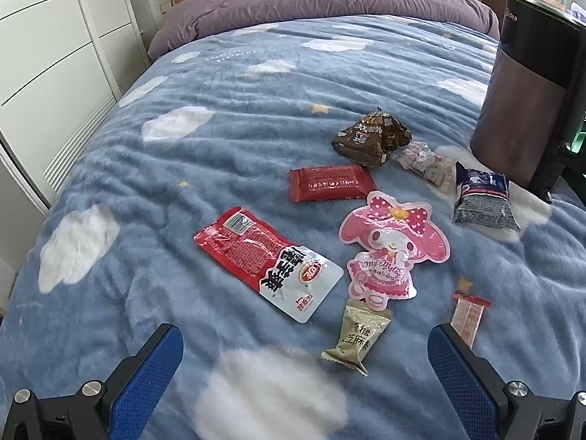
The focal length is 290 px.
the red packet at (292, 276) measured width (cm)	6
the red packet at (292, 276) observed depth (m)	0.25
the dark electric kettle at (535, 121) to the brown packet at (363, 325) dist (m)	0.28
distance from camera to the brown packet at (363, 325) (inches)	8
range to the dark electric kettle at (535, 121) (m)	0.22
